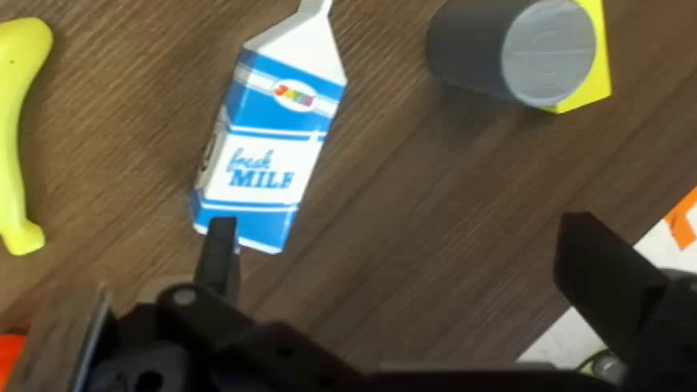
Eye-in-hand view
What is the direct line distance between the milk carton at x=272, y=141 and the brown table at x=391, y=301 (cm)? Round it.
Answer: 14 cm.
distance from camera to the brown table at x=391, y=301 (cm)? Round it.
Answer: 33 cm.
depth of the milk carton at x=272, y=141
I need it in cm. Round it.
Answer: 23 cm.
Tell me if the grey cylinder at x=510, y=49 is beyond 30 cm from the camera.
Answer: No.
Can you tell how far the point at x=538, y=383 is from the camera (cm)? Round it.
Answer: 10 cm.
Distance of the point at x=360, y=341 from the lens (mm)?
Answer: 335 mm.
